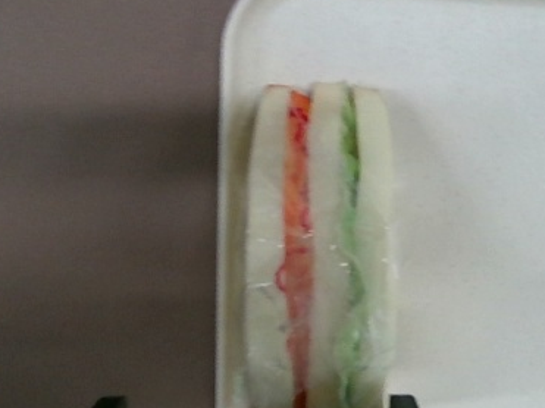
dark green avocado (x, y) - not visible
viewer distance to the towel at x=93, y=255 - towel not found
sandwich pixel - x=319, y=295
